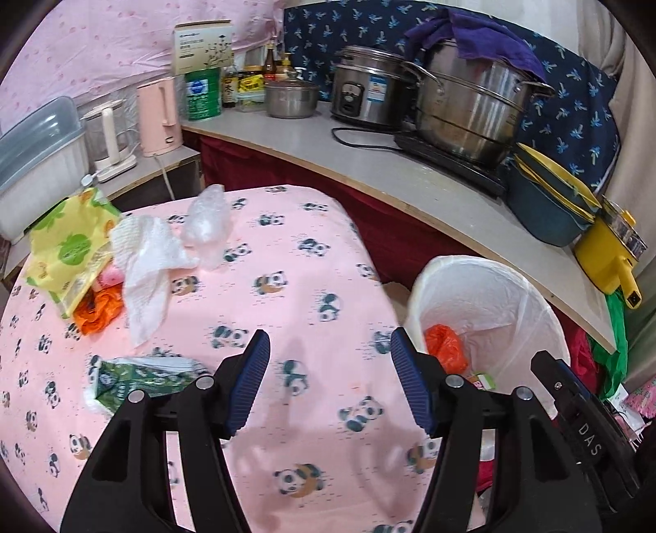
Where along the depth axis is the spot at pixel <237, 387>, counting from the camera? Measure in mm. 75 millimetres
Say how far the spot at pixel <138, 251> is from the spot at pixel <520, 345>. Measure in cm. 53.9 centimetres
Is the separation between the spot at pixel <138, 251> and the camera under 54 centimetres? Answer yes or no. Yes
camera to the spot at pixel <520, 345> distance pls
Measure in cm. 30.2 centimetres
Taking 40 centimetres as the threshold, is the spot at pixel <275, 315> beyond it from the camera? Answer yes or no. No
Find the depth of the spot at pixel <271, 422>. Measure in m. 0.170 metres
